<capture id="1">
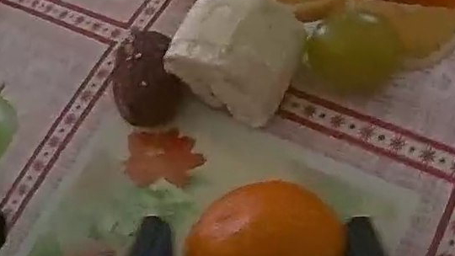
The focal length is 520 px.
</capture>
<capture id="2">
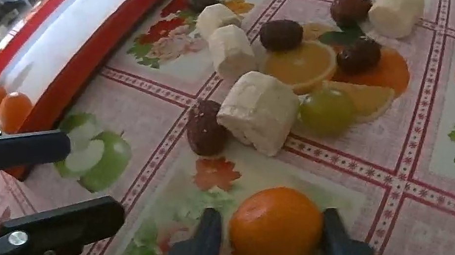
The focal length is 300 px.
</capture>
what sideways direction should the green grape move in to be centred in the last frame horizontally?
left
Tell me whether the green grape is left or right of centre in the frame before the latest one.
right
